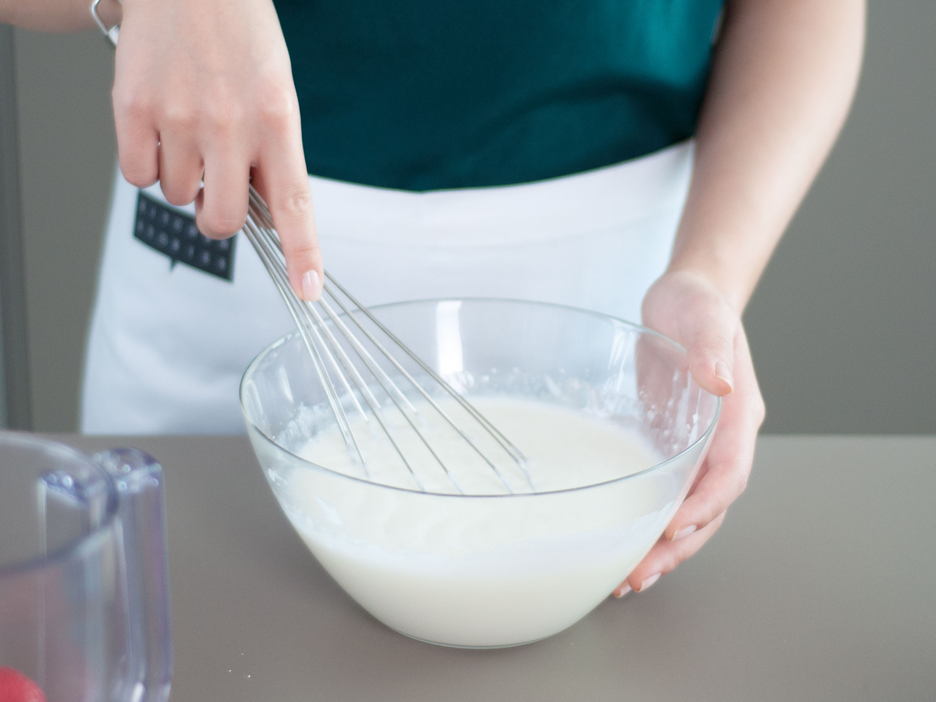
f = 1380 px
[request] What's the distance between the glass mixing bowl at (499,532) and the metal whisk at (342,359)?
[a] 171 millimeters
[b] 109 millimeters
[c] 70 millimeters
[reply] a
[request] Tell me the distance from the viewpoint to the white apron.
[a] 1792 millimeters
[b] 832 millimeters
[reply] b
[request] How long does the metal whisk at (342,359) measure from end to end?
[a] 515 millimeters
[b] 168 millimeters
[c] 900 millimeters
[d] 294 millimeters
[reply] d
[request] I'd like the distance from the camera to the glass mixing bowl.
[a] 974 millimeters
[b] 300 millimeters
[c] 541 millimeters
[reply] c
